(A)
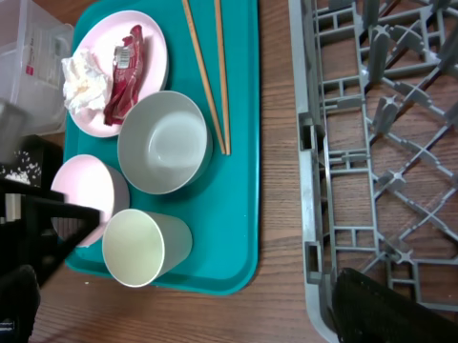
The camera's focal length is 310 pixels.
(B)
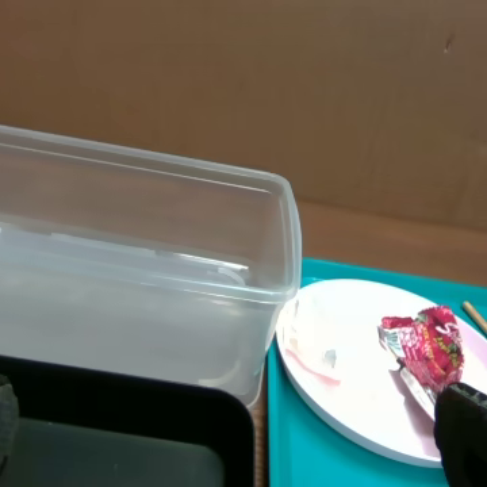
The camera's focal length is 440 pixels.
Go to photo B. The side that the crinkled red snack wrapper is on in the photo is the right.
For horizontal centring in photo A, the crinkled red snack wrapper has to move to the right.
